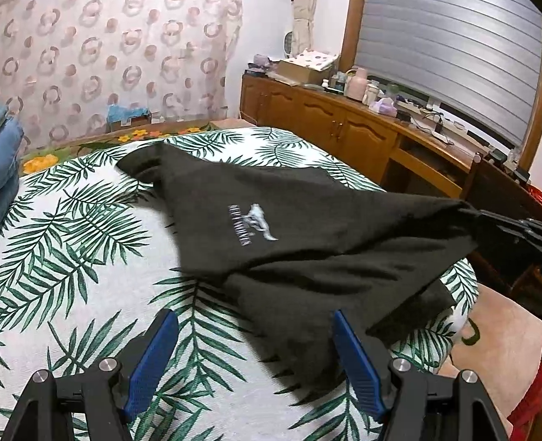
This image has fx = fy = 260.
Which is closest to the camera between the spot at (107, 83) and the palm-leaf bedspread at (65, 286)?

palm-leaf bedspread at (65, 286)

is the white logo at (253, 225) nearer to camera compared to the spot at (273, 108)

Yep.

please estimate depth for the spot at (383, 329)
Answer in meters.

0.158

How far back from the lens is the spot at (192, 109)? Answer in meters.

1.841

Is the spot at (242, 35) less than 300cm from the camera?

Yep.

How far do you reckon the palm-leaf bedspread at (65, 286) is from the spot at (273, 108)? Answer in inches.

73.2

